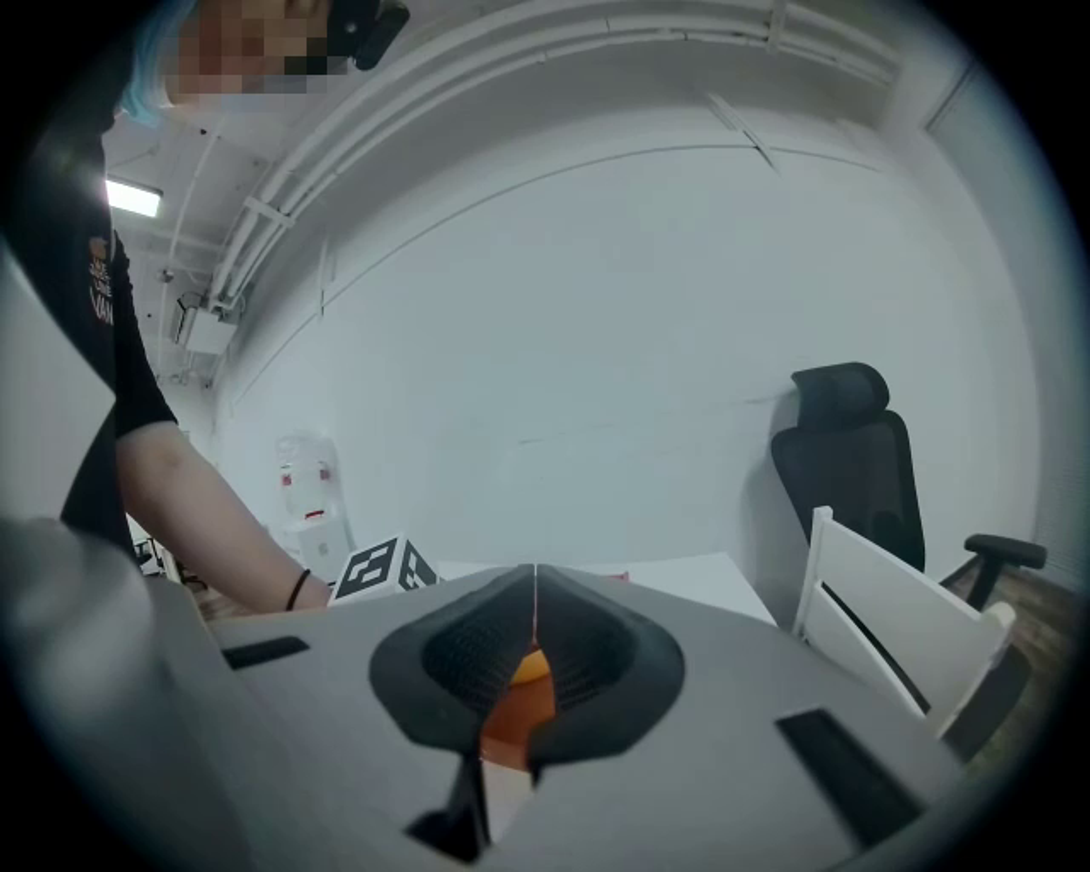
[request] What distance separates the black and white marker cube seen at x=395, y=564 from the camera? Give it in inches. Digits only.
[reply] 6.5
